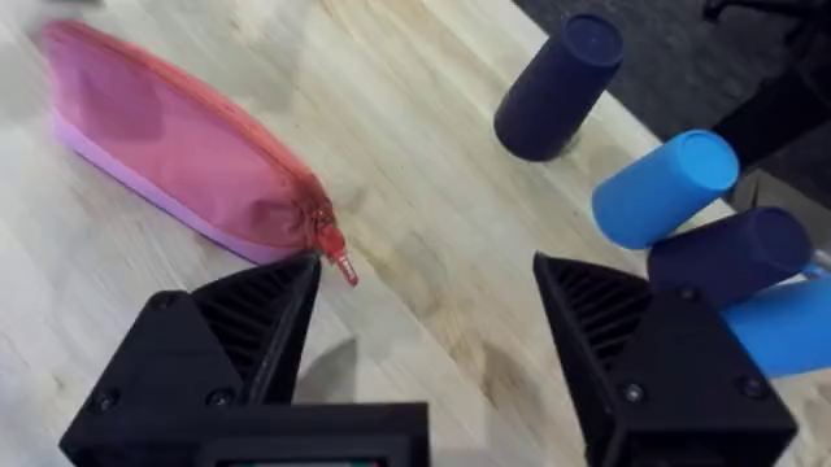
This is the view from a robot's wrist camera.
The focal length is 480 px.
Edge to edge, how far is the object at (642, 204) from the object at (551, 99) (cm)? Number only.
4.8
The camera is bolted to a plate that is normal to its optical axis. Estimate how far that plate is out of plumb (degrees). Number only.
68
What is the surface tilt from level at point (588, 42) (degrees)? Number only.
2
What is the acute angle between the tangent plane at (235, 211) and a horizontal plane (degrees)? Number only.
61
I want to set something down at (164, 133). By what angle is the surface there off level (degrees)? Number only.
41
